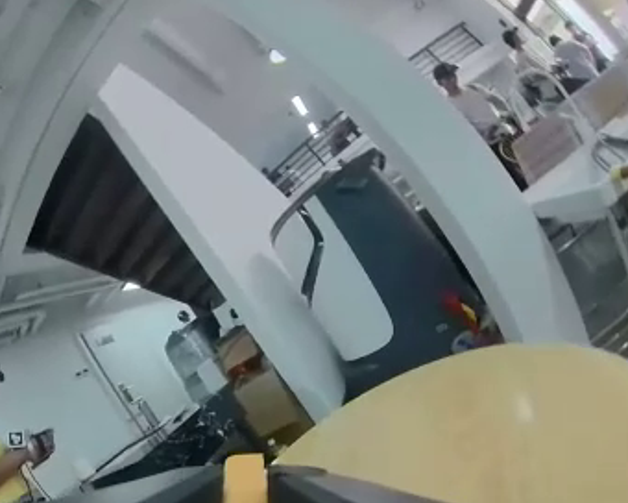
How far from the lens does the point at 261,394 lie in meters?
1.087

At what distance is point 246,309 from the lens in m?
1.154

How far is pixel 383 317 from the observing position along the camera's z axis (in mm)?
1229

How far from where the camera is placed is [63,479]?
1393 mm

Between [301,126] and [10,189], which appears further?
[301,126]

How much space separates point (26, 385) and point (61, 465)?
96.8cm

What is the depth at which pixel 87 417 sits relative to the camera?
206.1cm

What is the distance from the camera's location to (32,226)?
1506 millimetres

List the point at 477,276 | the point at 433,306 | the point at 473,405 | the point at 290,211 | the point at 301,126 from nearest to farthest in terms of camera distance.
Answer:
the point at 473,405, the point at 477,276, the point at 433,306, the point at 290,211, the point at 301,126

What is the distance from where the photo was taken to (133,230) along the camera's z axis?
7.216ft

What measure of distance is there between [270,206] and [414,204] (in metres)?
1.813

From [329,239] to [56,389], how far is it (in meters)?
3.283

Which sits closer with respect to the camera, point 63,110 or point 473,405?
point 473,405

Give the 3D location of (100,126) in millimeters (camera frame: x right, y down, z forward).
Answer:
(-1379, -959, 1580)

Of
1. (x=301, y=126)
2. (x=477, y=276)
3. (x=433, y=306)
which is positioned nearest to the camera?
(x=477, y=276)

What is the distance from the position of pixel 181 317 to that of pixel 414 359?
13.581 ft

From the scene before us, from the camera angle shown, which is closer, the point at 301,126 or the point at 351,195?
the point at 351,195

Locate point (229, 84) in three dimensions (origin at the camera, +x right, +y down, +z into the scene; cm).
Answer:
(-159.5, -365.9, 569.1)

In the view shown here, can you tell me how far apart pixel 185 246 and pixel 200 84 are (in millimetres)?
4525

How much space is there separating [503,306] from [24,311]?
3.745m

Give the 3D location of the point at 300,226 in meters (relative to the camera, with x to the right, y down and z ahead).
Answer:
(-0.063, -0.118, 1.353)

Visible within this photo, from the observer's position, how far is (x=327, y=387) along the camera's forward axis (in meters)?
1.219

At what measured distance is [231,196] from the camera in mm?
1963
